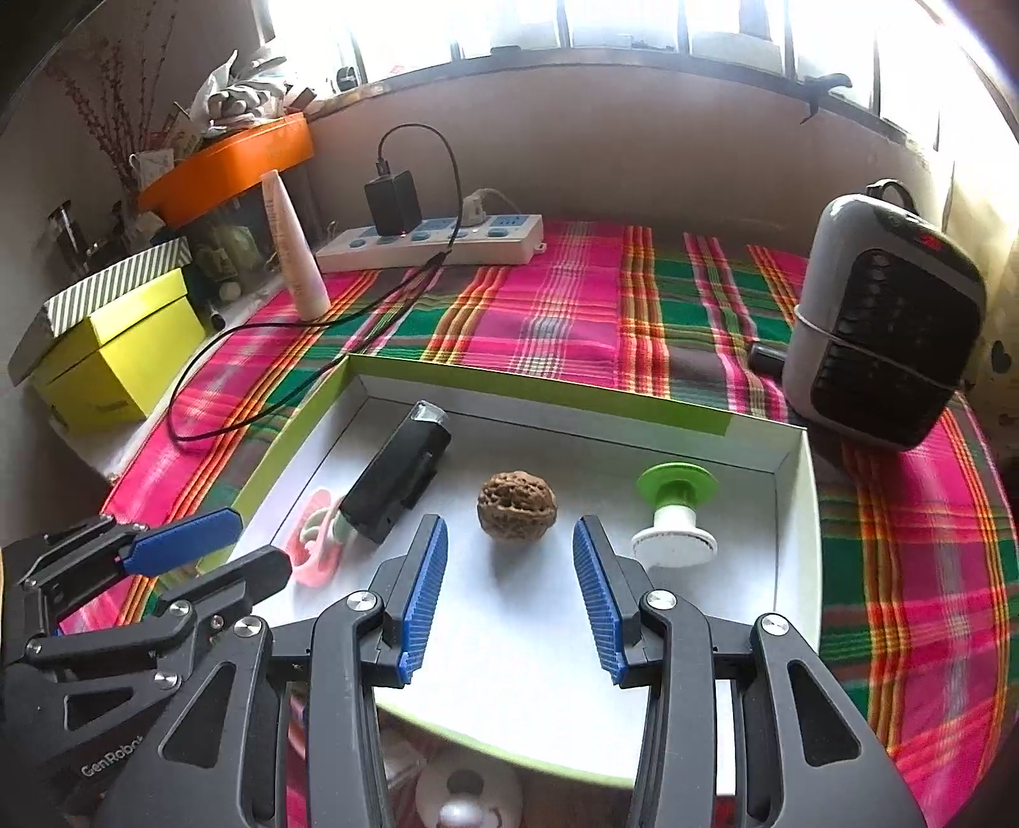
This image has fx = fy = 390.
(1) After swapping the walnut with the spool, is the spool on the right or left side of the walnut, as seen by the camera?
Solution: left
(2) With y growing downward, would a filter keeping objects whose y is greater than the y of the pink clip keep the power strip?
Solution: no
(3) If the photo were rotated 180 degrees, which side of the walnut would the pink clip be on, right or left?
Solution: right
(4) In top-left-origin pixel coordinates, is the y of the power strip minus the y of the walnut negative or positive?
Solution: negative
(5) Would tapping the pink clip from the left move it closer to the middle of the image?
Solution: yes
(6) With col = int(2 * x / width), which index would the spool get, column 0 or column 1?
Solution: column 1
